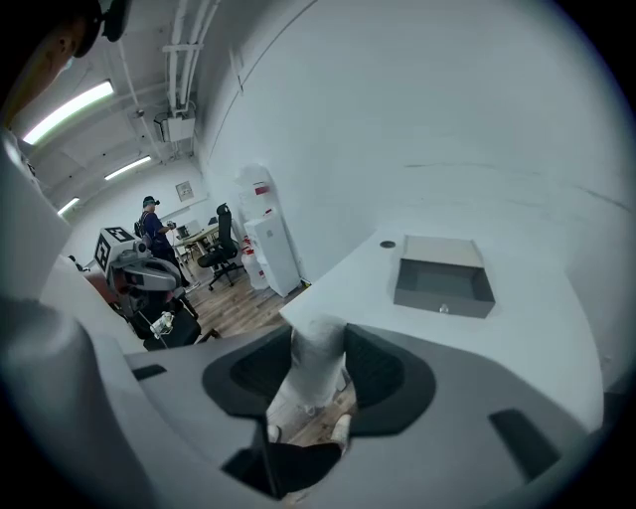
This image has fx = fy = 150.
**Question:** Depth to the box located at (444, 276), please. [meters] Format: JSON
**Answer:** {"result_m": 0.33}

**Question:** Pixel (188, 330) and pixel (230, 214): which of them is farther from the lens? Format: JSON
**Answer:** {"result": "pixel (230, 214)"}

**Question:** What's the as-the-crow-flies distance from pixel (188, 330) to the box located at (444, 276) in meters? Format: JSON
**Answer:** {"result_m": 1.26}

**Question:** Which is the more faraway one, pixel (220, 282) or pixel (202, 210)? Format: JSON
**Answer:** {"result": "pixel (202, 210)"}

